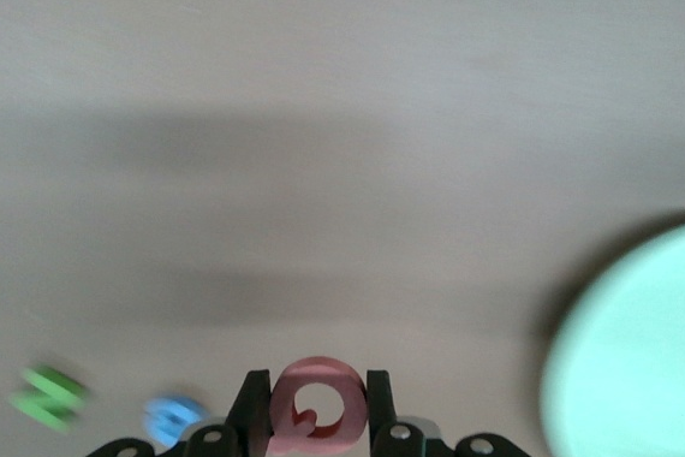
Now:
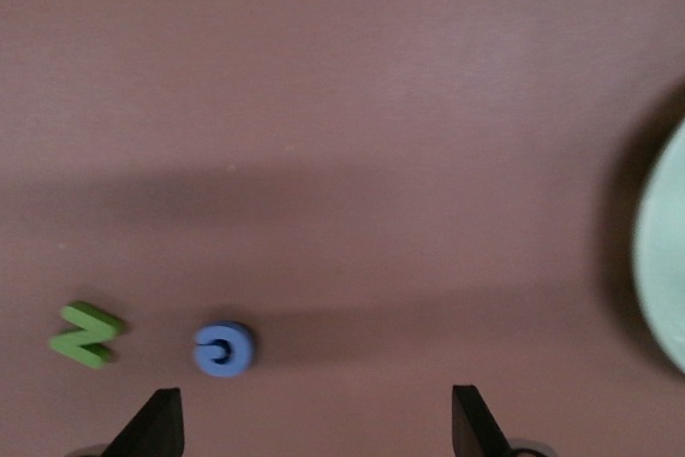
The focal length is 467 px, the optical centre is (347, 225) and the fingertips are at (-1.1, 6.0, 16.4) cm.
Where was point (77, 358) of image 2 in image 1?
[39, 419]
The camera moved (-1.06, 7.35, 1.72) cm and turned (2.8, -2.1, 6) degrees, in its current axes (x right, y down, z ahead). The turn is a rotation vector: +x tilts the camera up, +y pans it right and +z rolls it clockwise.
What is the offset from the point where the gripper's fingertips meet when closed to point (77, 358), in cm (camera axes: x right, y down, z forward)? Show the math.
In image 1: (39, 419)
Lens distortion: small
Without the rotation = (39, 419) rotated by (-2.8, 2.1, -6) degrees = (79, 472)
Disparity in y = 472 - 358 = 114 px
Pixels from centre = 472 - 225 = 247 px
Depth = (focal length * move down - pixels from centre * move ahead) / disparity = (467 * 7.35 - 247 * 1.72) / 114 = (3432.45 - 424.84) / 114 = 3007.61 / 114 = 26.4 cm
Right of the camera ≈ -15.5 cm
Down from the camera ≈ 7.6 cm
From the fingertips = (right, down, depth) - fingertips = (-15.5, 7.6, 26.4) - (-1.1, 6.0, 16.4) = (-14.4, 1.6, 10.0) cm
Would closing now pinch that exact spot? no
